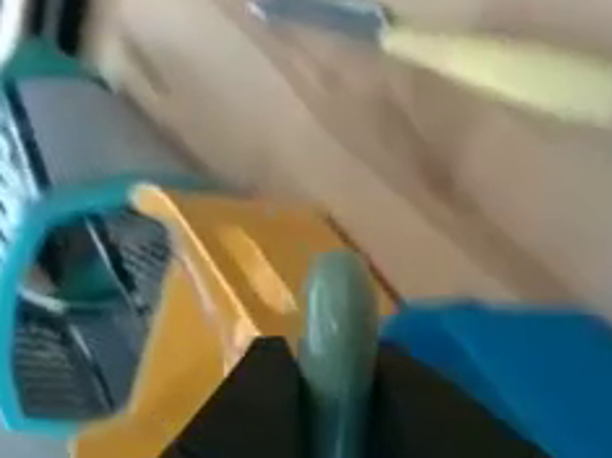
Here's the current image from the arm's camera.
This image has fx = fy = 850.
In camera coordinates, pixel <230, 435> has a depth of 7.7 centimeters.
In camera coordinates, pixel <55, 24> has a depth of 58.8 centimeters.
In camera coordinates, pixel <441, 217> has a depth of 32.0 centimeters.
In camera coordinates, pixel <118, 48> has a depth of 54.0 centimeters.
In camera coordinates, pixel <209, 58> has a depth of 44.6 centimeters.
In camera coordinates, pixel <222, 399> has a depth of 8.5 centimeters.
